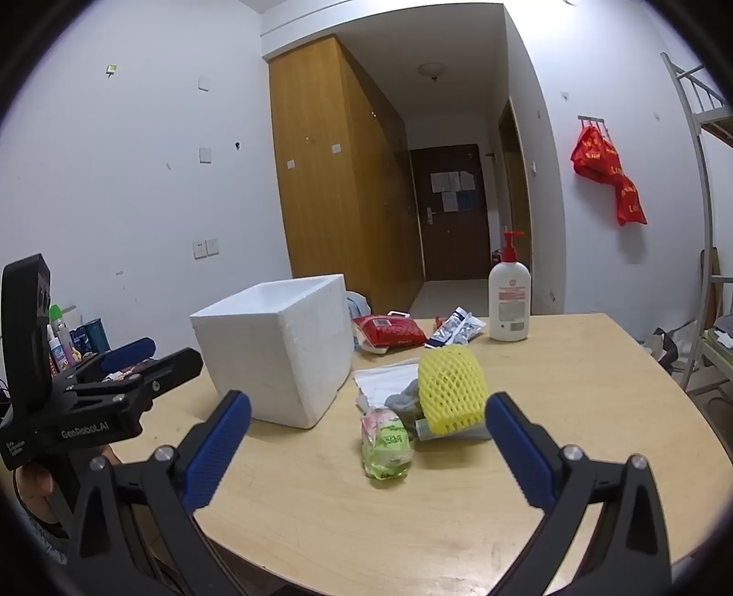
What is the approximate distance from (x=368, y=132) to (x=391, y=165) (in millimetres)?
656

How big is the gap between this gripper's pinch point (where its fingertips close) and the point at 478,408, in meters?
0.154

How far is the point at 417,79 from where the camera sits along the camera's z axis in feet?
7.248

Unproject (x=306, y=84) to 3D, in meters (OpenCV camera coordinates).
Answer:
(-0.443, -1.655, 1.502)

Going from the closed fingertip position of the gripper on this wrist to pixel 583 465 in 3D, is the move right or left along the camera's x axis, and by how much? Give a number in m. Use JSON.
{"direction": "right", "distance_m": 0.060}

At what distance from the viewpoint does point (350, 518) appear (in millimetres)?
201

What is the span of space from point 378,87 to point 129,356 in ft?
11.084

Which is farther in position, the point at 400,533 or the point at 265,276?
the point at 265,276

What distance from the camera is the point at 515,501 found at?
7.17 inches

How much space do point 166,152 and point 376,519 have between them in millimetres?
1564

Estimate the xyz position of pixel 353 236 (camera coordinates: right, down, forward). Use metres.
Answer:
(-0.088, -0.497, 1.792)

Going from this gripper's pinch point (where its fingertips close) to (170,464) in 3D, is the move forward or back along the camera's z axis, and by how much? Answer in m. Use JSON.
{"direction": "back", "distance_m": 0.072}

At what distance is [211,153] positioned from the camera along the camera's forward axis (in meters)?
1.215

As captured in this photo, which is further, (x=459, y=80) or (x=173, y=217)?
(x=459, y=80)

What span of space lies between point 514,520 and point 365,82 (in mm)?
2890

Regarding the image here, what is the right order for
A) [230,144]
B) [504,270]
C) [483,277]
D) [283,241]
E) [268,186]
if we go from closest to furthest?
1. [504,270]
2. [230,144]
3. [268,186]
4. [283,241]
5. [483,277]

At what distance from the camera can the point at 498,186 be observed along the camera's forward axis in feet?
10.365

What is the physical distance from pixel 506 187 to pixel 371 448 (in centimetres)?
328.5

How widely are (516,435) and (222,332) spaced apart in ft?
1.108

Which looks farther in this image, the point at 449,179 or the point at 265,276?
the point at 449,179

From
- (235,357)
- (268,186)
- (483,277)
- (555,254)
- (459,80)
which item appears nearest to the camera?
(235,357)

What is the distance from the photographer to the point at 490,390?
1.160 feet

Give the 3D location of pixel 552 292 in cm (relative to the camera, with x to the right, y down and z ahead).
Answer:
(126.2, -13.7, 161.0)

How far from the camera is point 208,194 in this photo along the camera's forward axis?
4.092ft

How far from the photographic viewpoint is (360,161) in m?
1.766

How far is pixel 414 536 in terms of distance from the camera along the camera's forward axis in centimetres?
17.5

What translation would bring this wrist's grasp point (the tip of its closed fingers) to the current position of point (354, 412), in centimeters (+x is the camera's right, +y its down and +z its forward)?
(-1.8, 9.8, 23.1)
